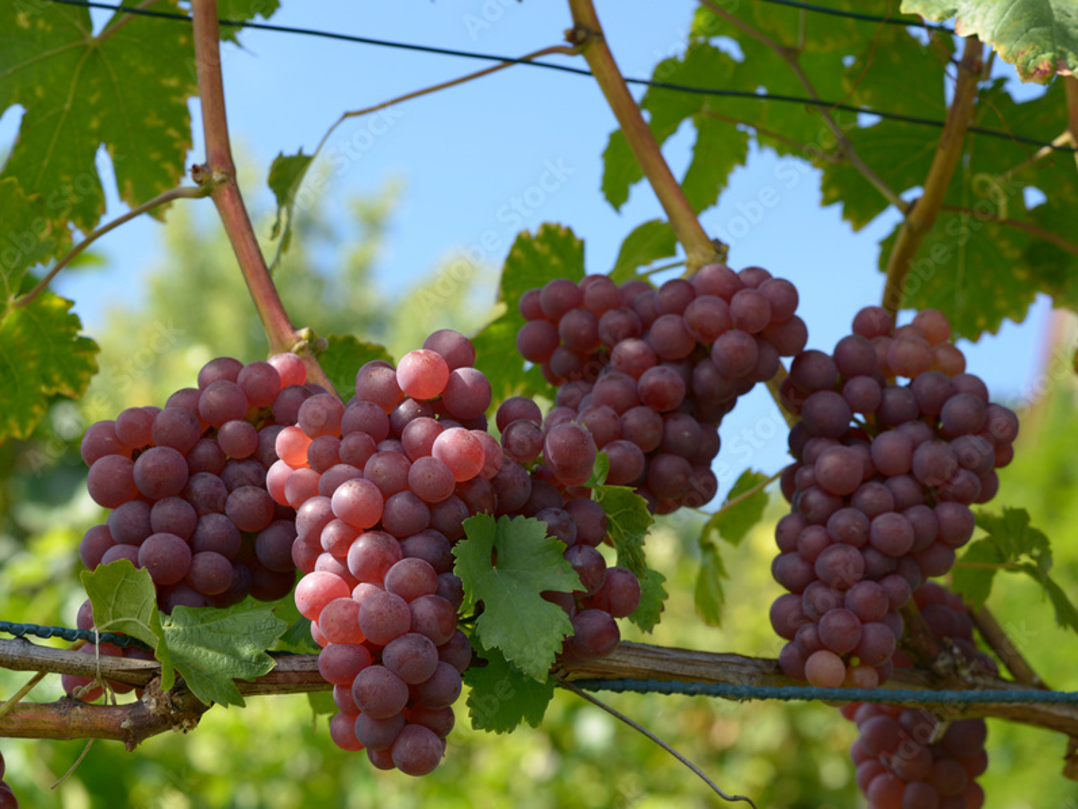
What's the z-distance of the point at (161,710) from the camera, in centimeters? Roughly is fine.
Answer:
around 48 cm
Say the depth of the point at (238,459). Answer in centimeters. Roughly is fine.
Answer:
around 52 cm
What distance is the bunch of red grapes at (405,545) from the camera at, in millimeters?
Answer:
around 479 mm
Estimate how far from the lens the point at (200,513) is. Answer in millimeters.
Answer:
around 519 mm
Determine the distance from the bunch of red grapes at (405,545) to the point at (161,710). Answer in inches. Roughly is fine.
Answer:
around 3 in
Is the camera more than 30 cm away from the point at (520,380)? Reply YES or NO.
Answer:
YES
